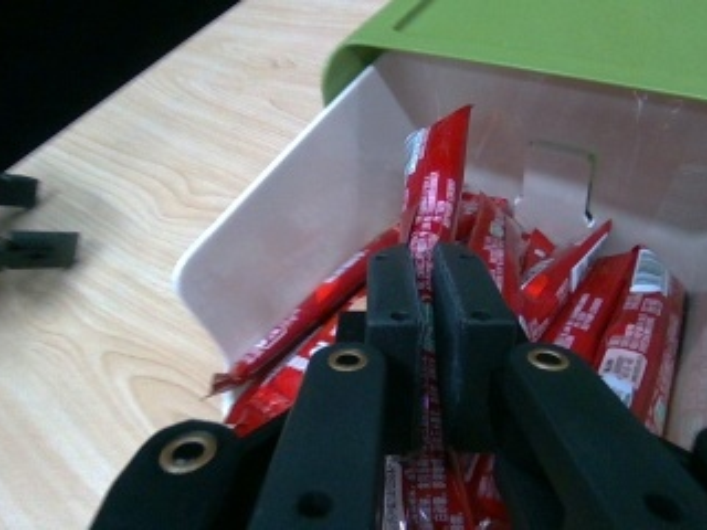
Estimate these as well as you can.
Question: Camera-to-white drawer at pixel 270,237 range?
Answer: 16.5 centimeters

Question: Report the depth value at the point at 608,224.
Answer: 19.1 centimeters

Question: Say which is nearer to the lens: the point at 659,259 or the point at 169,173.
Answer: the point at 659,259

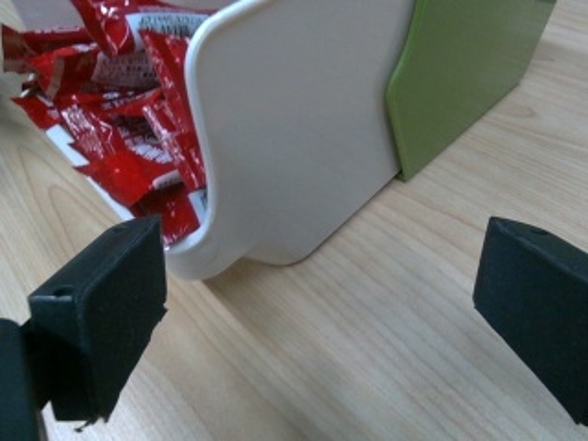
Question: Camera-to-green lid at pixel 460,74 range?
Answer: 17.3 centimeters

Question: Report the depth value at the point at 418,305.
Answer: 15.9 centimeters

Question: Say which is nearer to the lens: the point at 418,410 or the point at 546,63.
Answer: the point at 418,410

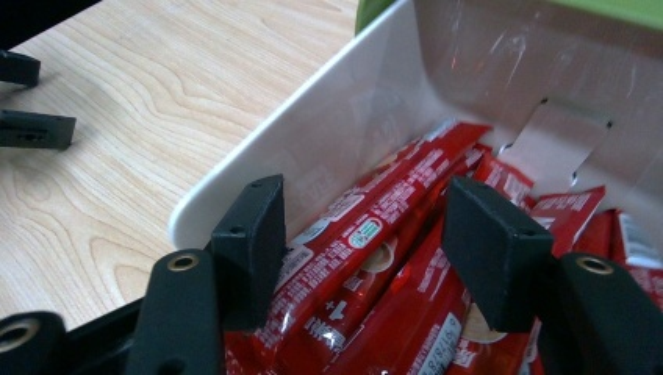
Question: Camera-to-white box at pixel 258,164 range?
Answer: 8.6 centimeters

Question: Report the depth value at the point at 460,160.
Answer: 14.6 centimeters

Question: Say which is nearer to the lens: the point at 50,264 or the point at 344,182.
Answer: the point at 344,182

